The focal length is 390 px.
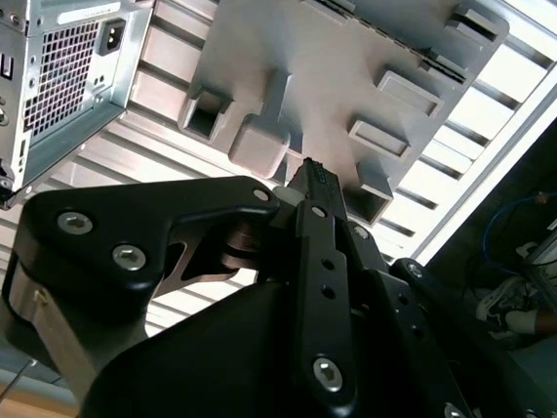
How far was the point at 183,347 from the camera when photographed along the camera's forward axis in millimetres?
68

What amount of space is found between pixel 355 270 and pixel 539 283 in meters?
1.421

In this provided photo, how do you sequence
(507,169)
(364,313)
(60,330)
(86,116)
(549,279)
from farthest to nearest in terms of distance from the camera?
(549,279), (507,169), (86,116), (364,313), (60,330)

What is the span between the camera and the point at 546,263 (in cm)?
126.6

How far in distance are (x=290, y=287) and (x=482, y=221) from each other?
1.395 metres

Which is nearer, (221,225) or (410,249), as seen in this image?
(221,225)

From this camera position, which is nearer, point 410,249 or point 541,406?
point 541,406

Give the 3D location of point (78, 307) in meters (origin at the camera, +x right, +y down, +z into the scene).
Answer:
(-0.038, 0.019, 0.074)

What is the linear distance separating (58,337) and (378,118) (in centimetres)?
31.9

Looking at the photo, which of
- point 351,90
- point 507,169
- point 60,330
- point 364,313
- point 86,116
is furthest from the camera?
point 507,169

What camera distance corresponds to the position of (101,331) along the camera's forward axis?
72 millimetres

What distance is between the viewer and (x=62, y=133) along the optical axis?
27.7 cm

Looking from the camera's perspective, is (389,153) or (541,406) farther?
(389,153)

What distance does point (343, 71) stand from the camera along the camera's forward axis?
1.066 feet

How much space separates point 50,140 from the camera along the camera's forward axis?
264 millimetres

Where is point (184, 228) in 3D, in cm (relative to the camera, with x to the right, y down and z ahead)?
(-2.3, 0.5, 9.5)

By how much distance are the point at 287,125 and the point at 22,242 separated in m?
0.296

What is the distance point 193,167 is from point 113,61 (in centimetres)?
12.0

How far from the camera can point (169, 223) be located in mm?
90

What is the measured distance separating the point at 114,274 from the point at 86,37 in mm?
243

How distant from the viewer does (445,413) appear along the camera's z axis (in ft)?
0.218

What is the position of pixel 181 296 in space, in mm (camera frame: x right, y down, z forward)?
(-121, 109, 486)

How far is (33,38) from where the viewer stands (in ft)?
0.568
